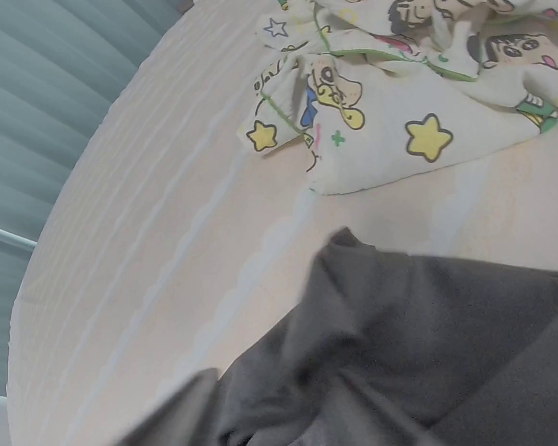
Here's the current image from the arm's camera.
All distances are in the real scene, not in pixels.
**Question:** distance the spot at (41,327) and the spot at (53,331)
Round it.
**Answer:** approximately 12 cm

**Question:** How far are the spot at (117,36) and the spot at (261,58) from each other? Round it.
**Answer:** approximately 115 cm

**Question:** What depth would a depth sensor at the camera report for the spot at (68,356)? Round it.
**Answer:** approximately 25 cm

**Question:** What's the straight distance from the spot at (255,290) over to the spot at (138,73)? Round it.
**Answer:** approximately 93 cm

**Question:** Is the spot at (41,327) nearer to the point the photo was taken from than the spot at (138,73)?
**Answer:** yes

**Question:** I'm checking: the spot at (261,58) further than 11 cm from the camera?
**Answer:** yes

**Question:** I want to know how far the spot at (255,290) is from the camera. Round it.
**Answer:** approximately 15 cm

